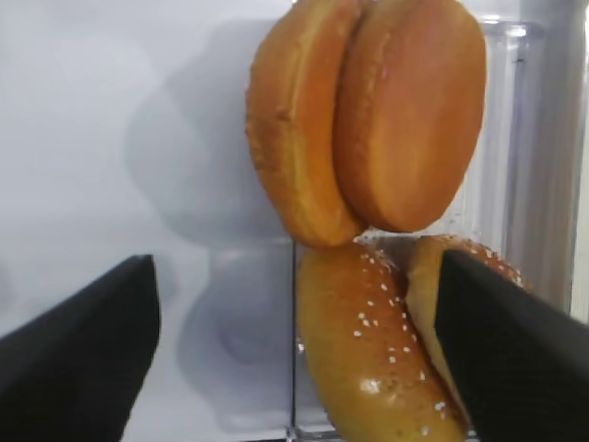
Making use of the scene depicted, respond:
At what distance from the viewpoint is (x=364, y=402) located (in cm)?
16.5

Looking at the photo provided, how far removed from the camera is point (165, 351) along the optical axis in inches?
9.83

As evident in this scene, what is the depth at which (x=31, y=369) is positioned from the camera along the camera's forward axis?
2.74 inches

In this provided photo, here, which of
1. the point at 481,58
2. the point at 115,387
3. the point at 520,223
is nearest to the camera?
the point at 115,387

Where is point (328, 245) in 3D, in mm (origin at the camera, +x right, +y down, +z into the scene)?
(12, 9, 180)

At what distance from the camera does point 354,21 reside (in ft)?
0.548

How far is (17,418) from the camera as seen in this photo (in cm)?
6.4

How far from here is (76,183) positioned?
0.229 metres

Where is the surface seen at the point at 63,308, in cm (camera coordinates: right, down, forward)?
(-4.2, 1.6, 9.1)

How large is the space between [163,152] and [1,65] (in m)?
0.078

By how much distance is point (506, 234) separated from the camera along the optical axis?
0.830ft

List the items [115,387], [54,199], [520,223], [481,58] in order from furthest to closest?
[520,223]
[54,199]
[481,58]
[115,387]

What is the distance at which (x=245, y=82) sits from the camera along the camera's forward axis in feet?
0.741

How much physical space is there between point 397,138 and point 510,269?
8.2cm

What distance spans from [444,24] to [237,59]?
3.71 inches

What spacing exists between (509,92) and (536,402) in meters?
0.194

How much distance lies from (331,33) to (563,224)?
0.537 ft

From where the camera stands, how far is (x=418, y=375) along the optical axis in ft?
0.569

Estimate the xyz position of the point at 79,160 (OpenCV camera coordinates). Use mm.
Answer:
(-99, -28, 227)

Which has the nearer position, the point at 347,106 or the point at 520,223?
the point at 347,106

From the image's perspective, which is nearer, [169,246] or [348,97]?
[348,97]

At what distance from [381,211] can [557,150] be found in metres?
0.118

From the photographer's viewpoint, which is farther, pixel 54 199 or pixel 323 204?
pixel 54 199
